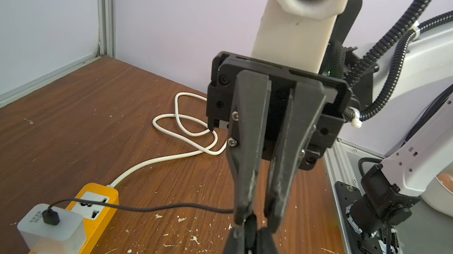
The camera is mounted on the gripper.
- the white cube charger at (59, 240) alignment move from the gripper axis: Left by 7.7 inches, down by 4.6 inches
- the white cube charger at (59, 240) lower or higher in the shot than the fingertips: Lower
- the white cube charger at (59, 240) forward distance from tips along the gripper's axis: 2.8 inches
